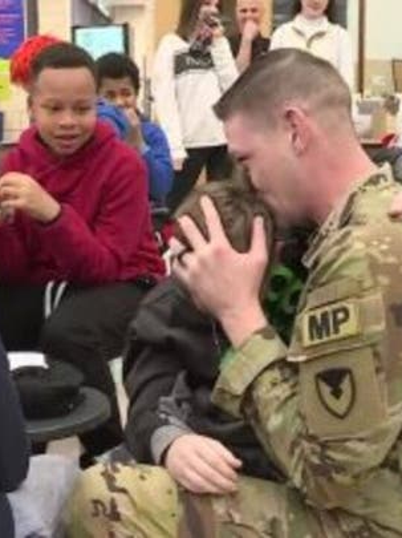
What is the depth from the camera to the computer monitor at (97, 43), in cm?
585.7
